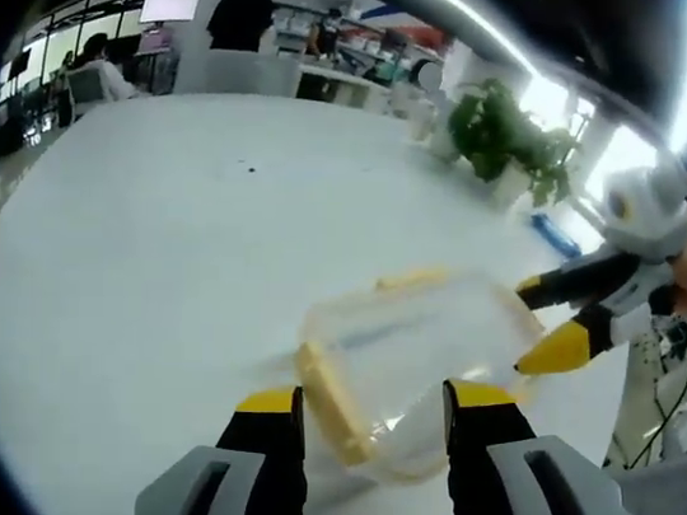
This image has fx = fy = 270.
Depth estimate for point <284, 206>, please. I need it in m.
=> 0.323
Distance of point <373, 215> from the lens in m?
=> 0.365
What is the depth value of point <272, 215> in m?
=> 0.304
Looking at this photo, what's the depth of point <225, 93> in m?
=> 0.728
